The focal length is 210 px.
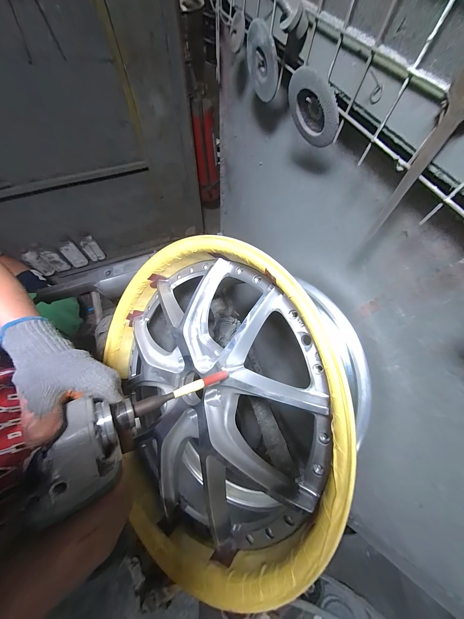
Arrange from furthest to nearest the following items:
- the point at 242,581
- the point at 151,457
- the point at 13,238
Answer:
the point at 13,238 → the point at 151,457 → the point at 242,581

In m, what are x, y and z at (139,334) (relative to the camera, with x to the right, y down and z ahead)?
(-0.201, 0.054, 0.462)

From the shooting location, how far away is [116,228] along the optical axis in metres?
1.330

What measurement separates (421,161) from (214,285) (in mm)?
295

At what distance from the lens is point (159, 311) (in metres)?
0.549

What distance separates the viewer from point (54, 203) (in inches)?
42.93

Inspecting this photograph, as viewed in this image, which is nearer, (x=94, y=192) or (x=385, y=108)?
(x=385, y=108)

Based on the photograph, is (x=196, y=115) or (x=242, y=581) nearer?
(x=242, y=581)

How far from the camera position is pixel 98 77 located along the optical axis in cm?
82.6

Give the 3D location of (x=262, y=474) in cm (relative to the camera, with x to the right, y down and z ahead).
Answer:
(4.0, 21.4, 27.7)

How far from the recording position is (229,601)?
0.837ft

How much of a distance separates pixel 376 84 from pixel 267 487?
484 millimetres

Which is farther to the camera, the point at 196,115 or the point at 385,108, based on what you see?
the point at 196,115

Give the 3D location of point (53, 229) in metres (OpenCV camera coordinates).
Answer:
(-0.987, -0.442, 1.178)

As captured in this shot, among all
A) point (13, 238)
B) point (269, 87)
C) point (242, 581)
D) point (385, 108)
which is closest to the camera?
point (385, 108)

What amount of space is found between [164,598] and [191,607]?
79.8 centimetres

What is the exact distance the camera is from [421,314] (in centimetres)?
31.7

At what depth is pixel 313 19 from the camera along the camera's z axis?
0.278 meters

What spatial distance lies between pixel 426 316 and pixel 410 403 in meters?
0.179

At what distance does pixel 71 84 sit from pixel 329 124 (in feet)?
3.669

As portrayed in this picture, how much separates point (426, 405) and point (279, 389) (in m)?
0.280

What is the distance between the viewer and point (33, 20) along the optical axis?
0.682 m

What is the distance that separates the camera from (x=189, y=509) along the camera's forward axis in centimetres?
37.2
